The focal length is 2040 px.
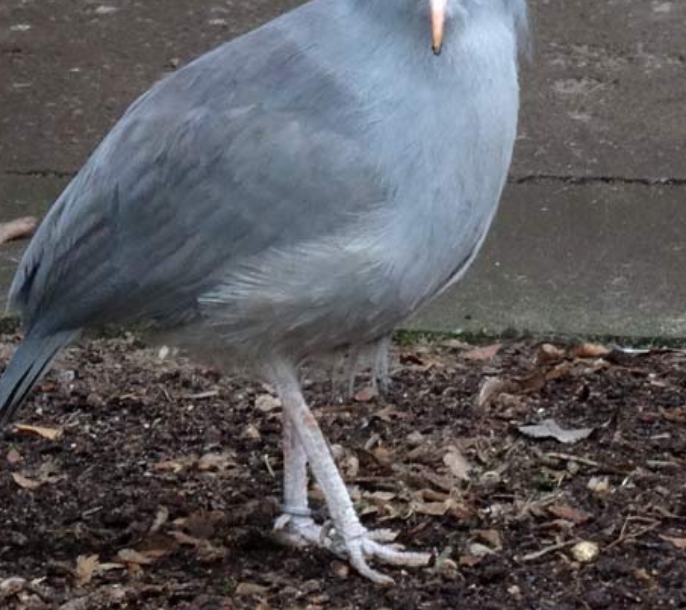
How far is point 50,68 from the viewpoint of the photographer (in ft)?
20.8

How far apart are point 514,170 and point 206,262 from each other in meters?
1.95

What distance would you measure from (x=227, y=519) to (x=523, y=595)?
72 cm

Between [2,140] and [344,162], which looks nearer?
[344,162]

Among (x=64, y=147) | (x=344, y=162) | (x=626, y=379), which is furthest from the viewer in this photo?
(x=64, y=147)

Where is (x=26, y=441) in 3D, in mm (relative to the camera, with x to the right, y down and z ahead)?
(-711, 306, 4624)

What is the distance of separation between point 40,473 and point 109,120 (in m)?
1.72

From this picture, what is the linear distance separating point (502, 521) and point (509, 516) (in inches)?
0.8

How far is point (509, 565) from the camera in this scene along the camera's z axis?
13.3 ft

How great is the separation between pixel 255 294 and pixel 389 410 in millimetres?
941

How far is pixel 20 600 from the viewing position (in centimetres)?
397

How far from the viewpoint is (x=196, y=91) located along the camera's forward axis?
3.96m

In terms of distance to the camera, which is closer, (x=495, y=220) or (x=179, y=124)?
(x=179, y=124)

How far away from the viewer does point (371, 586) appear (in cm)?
404

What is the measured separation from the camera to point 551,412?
15.1 feet

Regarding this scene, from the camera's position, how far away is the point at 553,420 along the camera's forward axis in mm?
4575

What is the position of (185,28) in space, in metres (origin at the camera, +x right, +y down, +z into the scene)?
(-0.50, -0.89, 6.57)

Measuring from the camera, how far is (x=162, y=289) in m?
3.94

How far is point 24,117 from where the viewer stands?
19.8 ft

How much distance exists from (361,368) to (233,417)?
535 millimetres

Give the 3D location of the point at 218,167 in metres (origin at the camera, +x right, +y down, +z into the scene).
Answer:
(-0.23, -0.26, 3.84)

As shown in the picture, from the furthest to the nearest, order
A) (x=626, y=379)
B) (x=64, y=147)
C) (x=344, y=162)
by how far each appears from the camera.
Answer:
(x=64, y=147), (x=626, y=379), (x=344, y=162)
